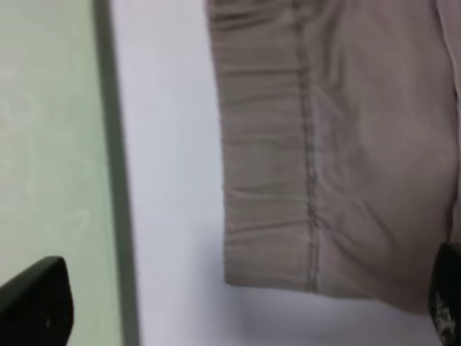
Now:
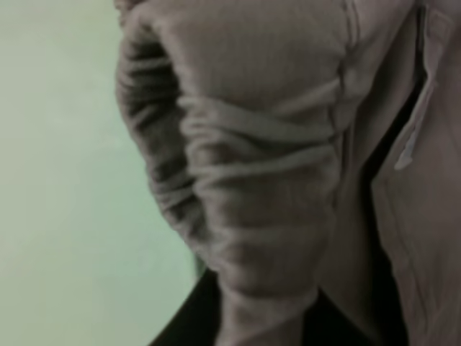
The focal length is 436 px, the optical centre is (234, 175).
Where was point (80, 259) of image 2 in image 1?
out of view
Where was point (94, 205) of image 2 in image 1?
out of view
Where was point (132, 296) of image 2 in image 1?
hidden
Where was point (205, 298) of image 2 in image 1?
on the gripper
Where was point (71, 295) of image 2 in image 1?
out of view
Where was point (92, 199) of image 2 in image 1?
out of view
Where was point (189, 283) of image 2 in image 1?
[114, 250]
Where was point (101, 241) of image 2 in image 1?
out of view
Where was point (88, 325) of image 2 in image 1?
out of view
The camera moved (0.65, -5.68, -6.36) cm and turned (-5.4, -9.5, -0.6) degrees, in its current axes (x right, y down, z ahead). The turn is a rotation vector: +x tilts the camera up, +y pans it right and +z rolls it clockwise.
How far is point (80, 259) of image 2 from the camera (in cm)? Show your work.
In image 1: out of view, so can't triangulate
Depth by eye ≈ 30.1 cm
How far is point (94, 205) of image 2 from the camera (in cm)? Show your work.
In image 1: out of view, so can't triangulate
Depth by eye ≈ 29.4 cm
